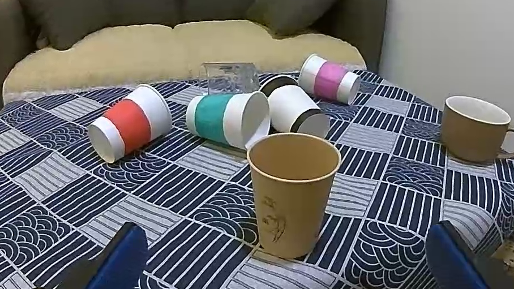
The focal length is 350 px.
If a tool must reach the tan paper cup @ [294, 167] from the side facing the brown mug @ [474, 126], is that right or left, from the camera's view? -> Right.
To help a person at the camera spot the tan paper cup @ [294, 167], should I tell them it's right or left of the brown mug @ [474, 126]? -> Left.
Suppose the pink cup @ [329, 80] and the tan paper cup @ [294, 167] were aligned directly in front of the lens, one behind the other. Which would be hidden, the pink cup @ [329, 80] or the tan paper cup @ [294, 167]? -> The pink cup.
